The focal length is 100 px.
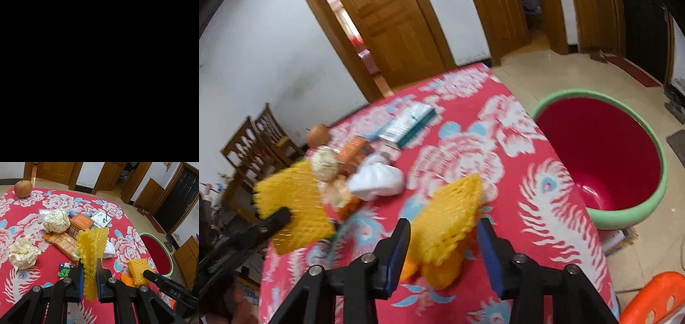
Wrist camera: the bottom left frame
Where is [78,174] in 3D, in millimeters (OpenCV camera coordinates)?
(-345, -1166, 1424)

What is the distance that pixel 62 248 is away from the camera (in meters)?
0.194

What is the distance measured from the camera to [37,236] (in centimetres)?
20.1

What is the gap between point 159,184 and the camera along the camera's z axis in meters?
1.950

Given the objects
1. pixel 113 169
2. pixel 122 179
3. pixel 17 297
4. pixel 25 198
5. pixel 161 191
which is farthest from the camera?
pixel 122 179

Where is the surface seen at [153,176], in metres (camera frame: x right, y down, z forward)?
(1.324, -1.508, 1.748)

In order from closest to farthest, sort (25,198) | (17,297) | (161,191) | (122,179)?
(17,297) → (25,198) → (161,191) → (122,179)

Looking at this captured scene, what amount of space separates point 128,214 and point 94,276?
6.484 feet

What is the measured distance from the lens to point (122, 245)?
30.7cm

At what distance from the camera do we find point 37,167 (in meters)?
1.336

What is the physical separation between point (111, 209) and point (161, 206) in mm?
2813

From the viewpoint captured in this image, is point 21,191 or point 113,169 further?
point 113,169

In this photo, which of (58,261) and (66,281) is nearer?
(66,281)

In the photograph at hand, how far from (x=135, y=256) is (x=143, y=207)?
264.2 centimetres

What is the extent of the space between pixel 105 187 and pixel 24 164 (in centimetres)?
185.6

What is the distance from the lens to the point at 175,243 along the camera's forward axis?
1.985m

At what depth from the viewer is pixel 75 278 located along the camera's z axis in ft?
0.269

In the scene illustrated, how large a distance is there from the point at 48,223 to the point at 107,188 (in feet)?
8.165

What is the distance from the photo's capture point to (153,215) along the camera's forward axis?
270.2 centimetres

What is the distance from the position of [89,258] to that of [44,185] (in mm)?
1891

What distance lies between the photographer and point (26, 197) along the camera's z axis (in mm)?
263

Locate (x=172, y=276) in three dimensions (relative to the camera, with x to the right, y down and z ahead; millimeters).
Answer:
(1166, 558, 1237)

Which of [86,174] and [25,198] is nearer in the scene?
[25,198]
